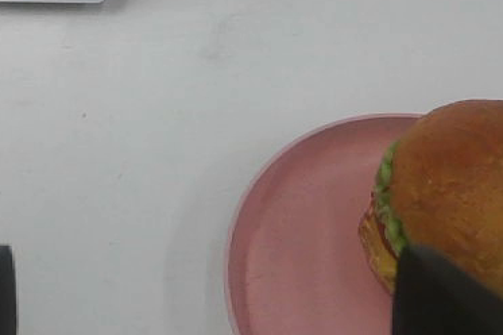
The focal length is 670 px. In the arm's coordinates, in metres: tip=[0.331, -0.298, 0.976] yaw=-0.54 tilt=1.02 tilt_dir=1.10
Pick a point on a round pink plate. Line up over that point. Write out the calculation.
Round pink plate: at (294, 278)
Spot straight below the gripper: below the image
Error right in the image ≈ 0.029 m
Error up in the image ≈ 0.106 m
Image right, in the arm's axes = (cos(yaw), sin(yaw)) = (cos(-0.54), sin(-0.54)) = (0.858, -0.514)
Image up, in the arm's axes = (-sin(yaw), cos(yaw)) = (0.514, 0.858)
Move = error right × image right + error up × image up = 0.029 × (0.858, -0.514) + 0.106 × (0.514, 0.858) = (0.079, 0.076) m
New position = tip + move = (0.331, -0.298) + (0.079, 0.076) = (0.410, -0.222) m
Length of the move = √(0.079² + 0.076²) = 0.110 m
Lined up before the move (within 0.02 m)? 0.110 ≥ 0.02, so no
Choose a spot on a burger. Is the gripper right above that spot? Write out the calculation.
Burger: at (500, 203)
Spot straight below the gripper: below the image
Error right in the image ≈ 0.119 m
Error up in the image ≈ 0.101 m
Image right, in the arm's axes = (cos(yaw), sin(yaw)) = (cos(-0.54), sin(-0.54)) = (0.858, -0.514)
Image up, in the arm's axes = (-sin(yaw), cos(yaw)) = (0.514, 0.858)
Move = error right × image right + error up × image up = 0.119 × (0.858, -0.514) + 0.101 × (0.514, 0.858) = (0.154, 0.025) m
New position = tip + move = (0.331, -0.298) + (0.154, 0.025) = (0.485, -0.273) m
Length of the move = √(0.154² + 0.025²) = 0.156 m
Lined up (within 0.02 m)? 0.156 ≥ 0.02, so no
